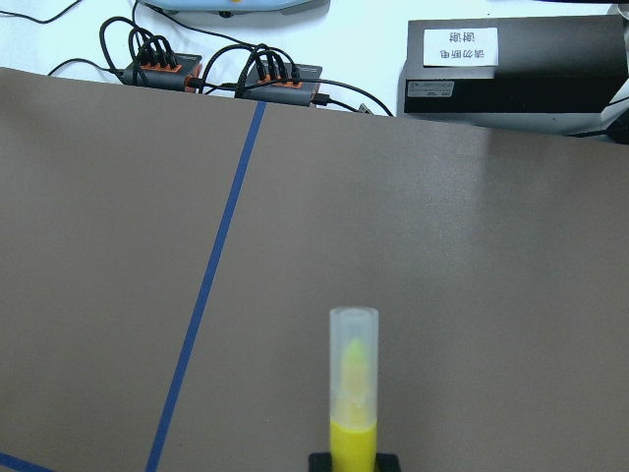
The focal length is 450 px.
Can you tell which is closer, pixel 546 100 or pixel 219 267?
pixel 219 267

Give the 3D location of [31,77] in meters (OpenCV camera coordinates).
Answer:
(-0.340, -0.189, 0.544)

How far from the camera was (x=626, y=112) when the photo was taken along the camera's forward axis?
48.4cm

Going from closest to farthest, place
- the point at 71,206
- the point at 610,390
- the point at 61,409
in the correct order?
1. the point at 610,390
2. the point at 61,409
3. the point at 71,206

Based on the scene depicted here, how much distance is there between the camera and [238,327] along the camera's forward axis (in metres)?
0.420

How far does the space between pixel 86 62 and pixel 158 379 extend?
0.506 meters

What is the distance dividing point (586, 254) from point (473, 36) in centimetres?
27.0

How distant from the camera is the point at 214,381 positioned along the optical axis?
0.410 m

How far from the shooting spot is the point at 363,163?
1.461 feet

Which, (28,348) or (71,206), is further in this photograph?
(71,206)

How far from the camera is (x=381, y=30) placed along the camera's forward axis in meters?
0.607

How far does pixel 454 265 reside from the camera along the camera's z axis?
404 mm

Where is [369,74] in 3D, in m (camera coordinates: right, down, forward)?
(0.071, -0.209, 0.591)

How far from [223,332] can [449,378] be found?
0.204 metres

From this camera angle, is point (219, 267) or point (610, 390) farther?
point (219, 267)

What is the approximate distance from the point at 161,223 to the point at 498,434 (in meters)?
0.363

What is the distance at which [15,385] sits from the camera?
0.439m

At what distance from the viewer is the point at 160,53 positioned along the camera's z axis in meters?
0.591

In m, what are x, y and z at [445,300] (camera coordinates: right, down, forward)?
(0.115, 0.058, 0.397)

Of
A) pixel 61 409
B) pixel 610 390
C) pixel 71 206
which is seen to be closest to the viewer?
pixel 610 390

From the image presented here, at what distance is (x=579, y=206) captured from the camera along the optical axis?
15.77 inches

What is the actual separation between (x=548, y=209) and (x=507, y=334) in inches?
4.66

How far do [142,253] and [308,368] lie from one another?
0.665ft
